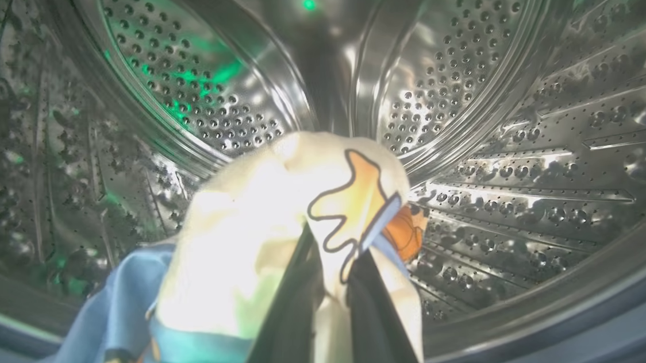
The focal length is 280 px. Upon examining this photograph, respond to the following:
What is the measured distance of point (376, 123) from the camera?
35.1cm

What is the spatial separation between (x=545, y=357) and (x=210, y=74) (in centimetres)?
37.1

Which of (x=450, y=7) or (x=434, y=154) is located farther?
(x=434, y=154)

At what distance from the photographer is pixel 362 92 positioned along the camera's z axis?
0.322 metres

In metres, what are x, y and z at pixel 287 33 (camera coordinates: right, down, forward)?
(-0.035, -0.147, 0.286)

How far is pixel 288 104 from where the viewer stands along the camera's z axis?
1.112 feet

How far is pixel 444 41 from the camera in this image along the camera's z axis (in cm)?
30.4

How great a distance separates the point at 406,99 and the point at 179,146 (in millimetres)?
286

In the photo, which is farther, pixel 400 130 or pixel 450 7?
pixel 400 130

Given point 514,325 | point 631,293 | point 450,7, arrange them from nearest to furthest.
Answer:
point 631,293 < point 514,325 < point 450,7

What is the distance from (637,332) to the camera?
3.64 inches

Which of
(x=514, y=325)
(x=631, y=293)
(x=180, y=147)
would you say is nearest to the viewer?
(x=631, y=293)

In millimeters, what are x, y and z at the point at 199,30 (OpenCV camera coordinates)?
(-128, -158, 302)

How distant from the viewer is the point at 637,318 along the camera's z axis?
0.096m

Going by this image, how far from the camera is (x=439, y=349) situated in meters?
0.148

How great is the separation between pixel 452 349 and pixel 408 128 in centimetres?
27.4

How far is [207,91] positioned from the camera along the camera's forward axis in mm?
338

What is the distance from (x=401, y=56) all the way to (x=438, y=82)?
0.058 meters

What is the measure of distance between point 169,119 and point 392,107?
27.1cm

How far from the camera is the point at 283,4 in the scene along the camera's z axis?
0.268 metres

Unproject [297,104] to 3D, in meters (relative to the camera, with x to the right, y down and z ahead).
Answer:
(-0.029, -0.090, 0.335)

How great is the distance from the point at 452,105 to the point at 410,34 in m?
0.103

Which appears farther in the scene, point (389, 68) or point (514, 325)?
point (389, 68)
